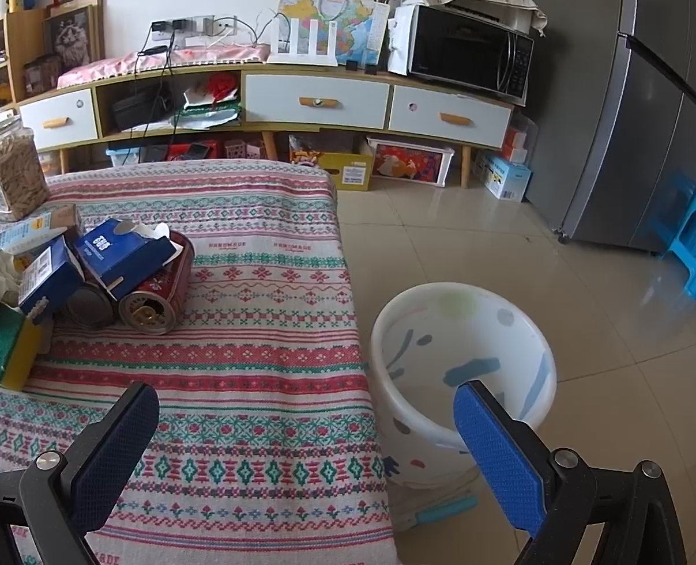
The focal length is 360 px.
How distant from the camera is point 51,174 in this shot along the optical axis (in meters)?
1.020

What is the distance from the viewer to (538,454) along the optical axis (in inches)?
2.74

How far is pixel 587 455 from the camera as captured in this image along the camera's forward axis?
541mm

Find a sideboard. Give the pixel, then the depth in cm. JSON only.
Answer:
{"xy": [316, 103], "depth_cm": 104.4}

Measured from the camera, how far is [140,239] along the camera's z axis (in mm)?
242

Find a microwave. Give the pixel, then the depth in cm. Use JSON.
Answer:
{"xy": [466, 47], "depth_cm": 93.9}

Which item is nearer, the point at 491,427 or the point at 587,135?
the point at 491,427

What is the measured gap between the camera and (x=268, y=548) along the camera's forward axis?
6.08 inches

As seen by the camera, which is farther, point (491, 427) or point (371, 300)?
point (371, 300)

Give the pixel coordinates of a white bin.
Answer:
[464,373]

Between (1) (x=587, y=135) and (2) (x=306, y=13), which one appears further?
(2) (x=306, y=13)

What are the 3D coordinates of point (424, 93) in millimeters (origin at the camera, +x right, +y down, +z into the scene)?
(274, -641, 1070)

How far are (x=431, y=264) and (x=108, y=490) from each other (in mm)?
931

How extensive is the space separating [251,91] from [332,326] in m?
0.990

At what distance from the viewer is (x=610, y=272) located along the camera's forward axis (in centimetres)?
107.6

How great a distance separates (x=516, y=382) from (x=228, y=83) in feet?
3.964

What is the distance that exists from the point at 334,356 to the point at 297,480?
106 mm

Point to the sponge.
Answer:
(2,347)

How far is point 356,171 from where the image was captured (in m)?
1.163

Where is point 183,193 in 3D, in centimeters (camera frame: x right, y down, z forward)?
(-22.3, -12.3, 43.7)

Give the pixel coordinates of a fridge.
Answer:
(652, 68)

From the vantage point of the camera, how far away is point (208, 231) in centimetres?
37.7
